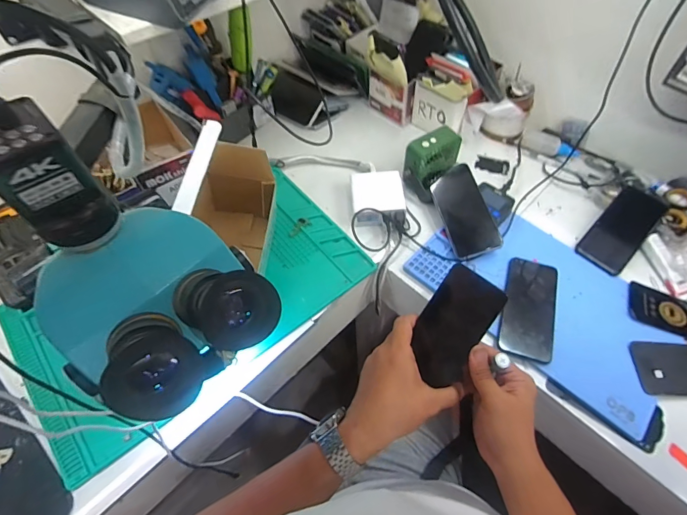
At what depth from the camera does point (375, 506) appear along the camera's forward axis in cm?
32.6

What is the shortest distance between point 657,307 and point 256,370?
0.59 m

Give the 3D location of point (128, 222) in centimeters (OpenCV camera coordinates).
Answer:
(-15.7, -2.5, 30.8)

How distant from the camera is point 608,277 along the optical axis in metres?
0.56

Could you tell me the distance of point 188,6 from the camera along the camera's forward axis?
0.45 m

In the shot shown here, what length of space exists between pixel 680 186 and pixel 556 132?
240mm

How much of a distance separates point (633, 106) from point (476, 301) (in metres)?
0.49

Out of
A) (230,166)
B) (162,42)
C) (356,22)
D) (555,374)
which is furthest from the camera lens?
(356,22)

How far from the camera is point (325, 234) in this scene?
0.64 metres

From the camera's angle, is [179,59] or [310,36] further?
[310,36]

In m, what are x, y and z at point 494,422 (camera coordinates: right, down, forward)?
(0.157, 0.171, 0.386)

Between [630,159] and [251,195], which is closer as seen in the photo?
[251,195]

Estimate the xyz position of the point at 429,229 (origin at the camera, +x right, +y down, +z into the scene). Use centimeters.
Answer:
(14.8, -4.7, 64.7)

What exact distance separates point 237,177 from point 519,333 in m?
0.46

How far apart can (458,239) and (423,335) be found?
204 mm

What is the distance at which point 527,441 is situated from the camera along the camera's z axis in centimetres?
38.9

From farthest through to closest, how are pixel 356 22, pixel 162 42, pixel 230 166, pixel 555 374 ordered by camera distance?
pixel 356 22 > pixel 162 42 > pixel 230 166 > pixel 555 374

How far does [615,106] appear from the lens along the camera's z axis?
0.64 meters

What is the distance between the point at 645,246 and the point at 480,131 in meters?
0.37

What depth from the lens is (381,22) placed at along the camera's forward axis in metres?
0.84

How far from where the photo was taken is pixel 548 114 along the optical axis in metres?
0.73

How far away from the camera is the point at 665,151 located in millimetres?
623

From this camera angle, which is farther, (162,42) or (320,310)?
(162,42)
